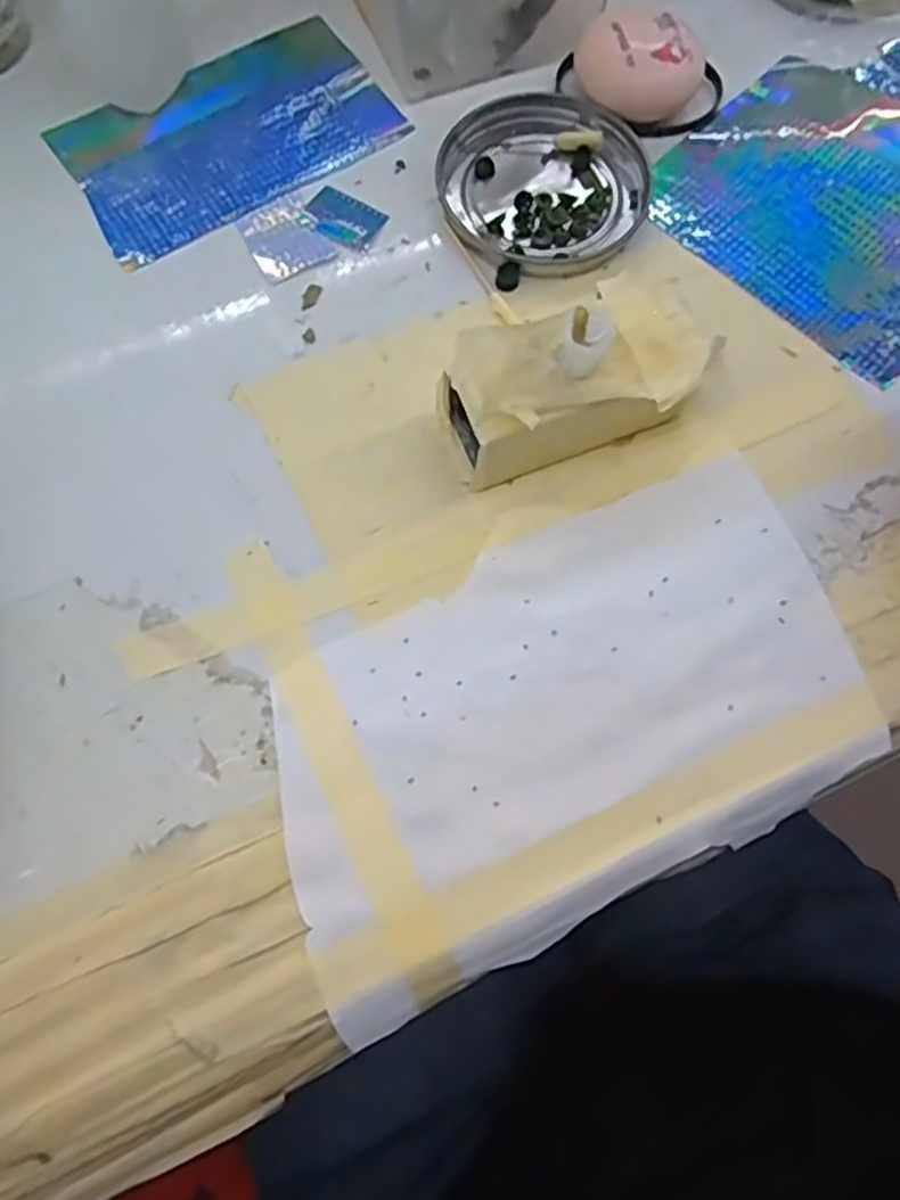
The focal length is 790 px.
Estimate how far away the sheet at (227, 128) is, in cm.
30.7
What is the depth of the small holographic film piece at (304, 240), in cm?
29.3
